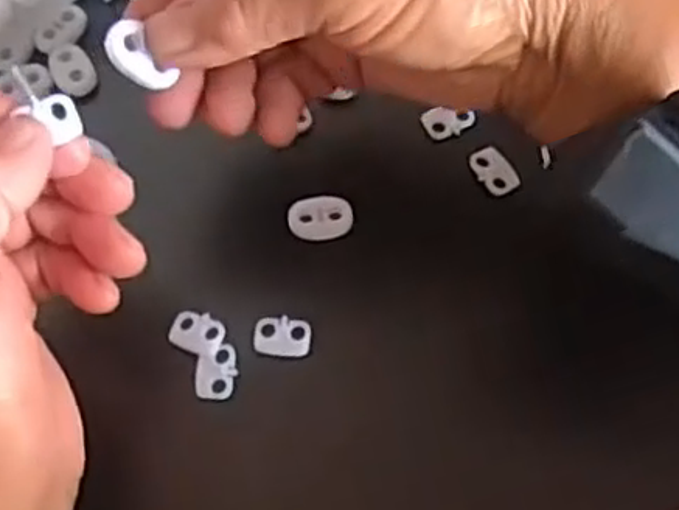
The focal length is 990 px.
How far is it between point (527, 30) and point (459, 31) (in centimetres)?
1.9

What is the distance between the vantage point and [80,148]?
26.6 cm

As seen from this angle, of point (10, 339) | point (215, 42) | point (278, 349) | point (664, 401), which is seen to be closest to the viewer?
point (10, 339)

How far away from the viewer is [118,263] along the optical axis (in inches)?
11.31

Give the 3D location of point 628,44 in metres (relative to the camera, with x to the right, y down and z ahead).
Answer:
(0.074, -0.054, 0.253)

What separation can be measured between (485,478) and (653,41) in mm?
211

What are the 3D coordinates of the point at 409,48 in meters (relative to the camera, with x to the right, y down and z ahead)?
(0.018, -0.054, 0.257)

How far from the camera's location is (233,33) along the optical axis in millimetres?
260

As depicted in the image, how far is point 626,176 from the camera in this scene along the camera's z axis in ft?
0.771

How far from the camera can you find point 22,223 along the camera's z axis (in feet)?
0.945

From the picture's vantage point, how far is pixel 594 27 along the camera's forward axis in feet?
0.833

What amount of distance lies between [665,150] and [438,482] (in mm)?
213

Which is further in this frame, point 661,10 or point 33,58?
point 33,58

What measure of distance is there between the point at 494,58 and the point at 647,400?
17.2cm

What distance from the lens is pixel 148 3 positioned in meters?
0.280

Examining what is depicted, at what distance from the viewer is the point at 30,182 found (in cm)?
24.7

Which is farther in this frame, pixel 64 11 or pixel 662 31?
pixel 64 11

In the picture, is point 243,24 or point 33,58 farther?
point 33,58

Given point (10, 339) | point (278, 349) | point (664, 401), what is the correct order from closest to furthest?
1. point (10, 339)
2. point (278, 349)
3. point (664, 401)

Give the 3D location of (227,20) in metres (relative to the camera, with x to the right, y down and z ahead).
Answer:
(-0.030, -0.062, 0.258)

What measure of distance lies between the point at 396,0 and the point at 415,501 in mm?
231

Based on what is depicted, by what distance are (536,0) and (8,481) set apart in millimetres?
178

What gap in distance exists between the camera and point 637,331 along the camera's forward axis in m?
0.386
